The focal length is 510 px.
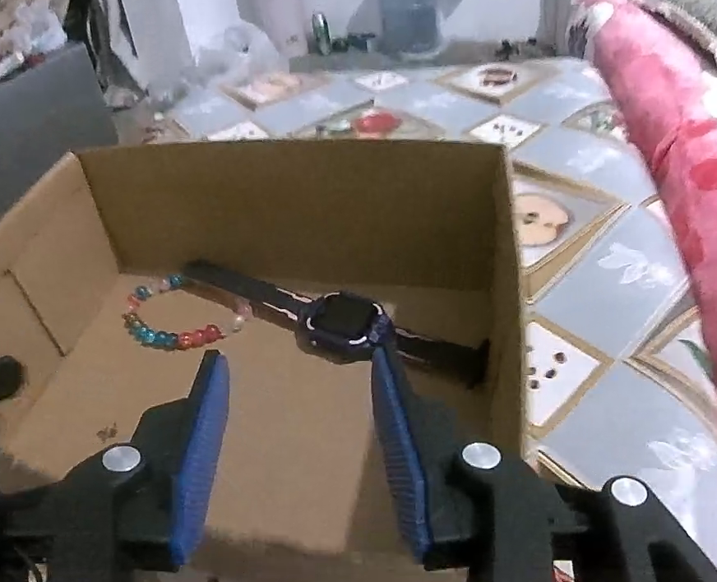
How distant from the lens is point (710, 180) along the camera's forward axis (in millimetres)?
356

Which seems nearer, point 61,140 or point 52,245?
point 52,245

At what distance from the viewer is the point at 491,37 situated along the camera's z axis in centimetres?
199.5

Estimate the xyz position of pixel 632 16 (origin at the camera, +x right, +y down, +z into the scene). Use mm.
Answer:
(450, -412, 627)

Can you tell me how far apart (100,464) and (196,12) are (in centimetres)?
208.1

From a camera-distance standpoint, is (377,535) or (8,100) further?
(8,100)

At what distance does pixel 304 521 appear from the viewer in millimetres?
238

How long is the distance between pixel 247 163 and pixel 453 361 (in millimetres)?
175

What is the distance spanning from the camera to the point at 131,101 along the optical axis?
1.853m

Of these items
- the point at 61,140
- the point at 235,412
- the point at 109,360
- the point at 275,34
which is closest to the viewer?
the point at 235,412

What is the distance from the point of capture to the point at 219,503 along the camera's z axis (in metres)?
0.247

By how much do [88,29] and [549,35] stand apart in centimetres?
201.9

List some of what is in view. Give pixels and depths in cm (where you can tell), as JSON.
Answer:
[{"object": "dark watch", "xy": [344, 330], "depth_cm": 30.9}, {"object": "open cardboard box", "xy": [500, 273]}, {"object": "tiny earring", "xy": [107, 429], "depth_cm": 27.9}, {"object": "multicoloured bead bracelet", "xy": [179, 339]}]

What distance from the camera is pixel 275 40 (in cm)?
198.5

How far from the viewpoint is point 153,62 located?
1813 mm

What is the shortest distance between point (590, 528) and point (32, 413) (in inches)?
13.44

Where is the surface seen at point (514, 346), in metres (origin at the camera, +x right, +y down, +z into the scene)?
(0.059, 0.021, 0.184)

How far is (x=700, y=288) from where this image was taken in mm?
313
